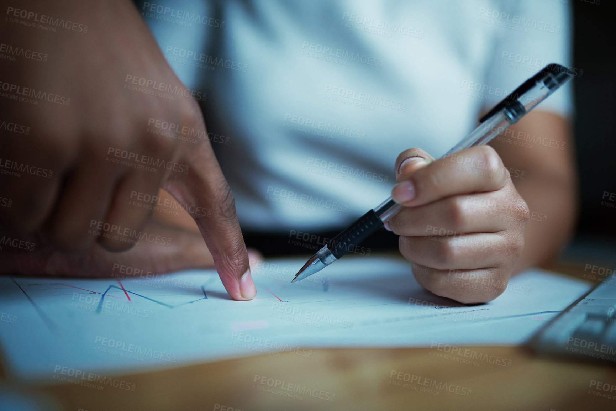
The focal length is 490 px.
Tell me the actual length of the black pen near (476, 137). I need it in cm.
roughly 14.5 centimeters
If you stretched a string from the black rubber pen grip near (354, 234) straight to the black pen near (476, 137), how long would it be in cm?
roughly 6.8 centimeters
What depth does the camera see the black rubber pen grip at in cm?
roughly 20.6 centimeters
